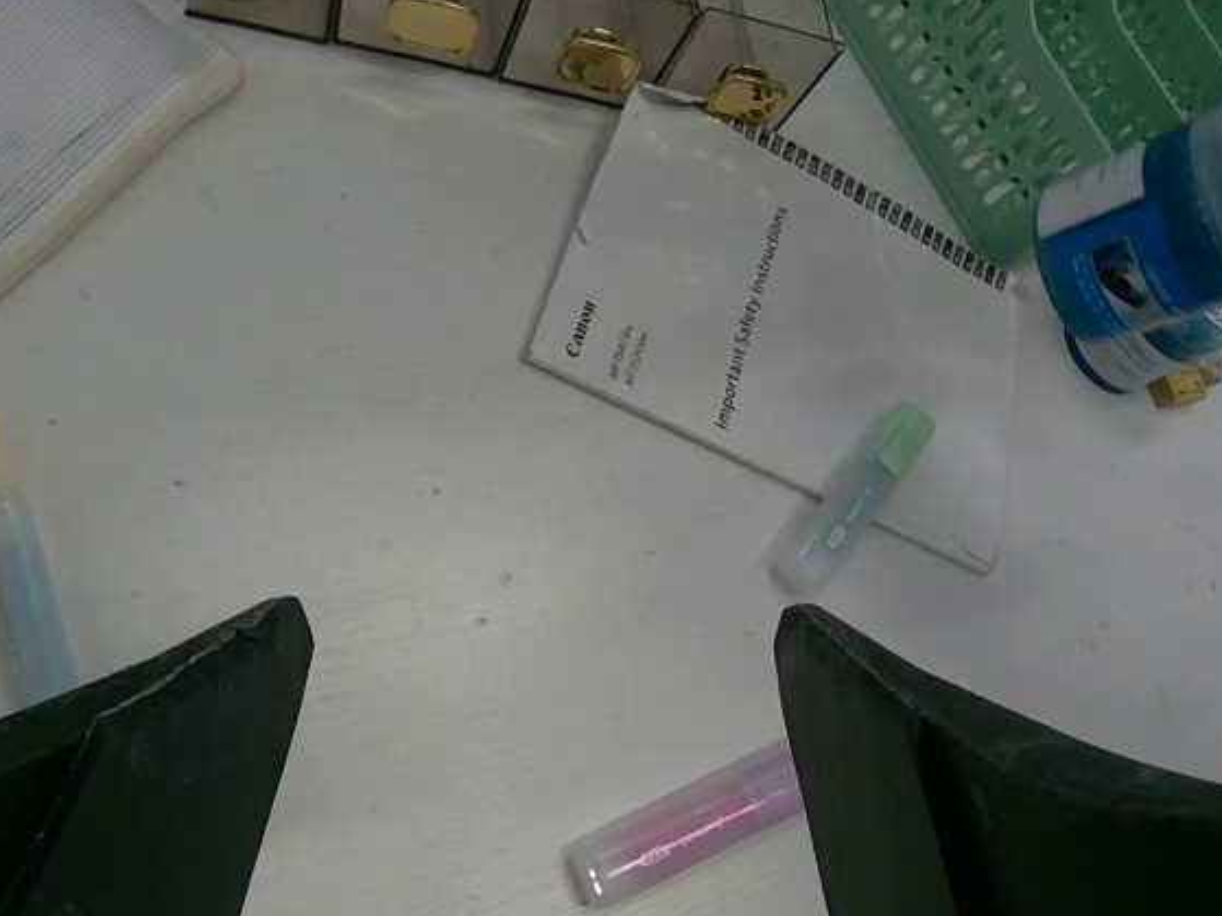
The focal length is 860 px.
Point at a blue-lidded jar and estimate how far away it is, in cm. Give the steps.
Location: (1157, 237)
Edge pixels: (1141, 147), (1217, 304)
Size in the image = √((1217 − 1141)² + (304 − 147)²) = 174 px
Real size ≈ 6.3 cm
Distance = focal length × real size / size in the image = 860 × 6.3 / 174 = 31.1 cm
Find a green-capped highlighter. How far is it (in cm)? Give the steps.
Location: (855, 492)
Edge pixels: (827, 477), (876, 514)
Size in the image = √((876 − 827)² + (514 − 477)²) = 61 px
Real size ≈ 2.9 cm
Distance = focal length × real size / size in the image = 860 × 2.9 / 61 = 40.9 cm
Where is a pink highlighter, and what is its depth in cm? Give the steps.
Location: (641, 849)
Edge pixels: (671, 794), (703, 859)
Size in the image = √((703 − 671)² + (859 − 794)²) = 72 px
Real size ≈ 2.6 cm
Distance = focal length × real size / size in the image = 860 × 2.6 / 72 = 31.1 cm
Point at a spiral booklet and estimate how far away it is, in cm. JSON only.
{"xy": [748, 298], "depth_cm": 42.2}
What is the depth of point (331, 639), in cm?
31.2
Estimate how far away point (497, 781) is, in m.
0.318
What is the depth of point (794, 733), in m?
0.138
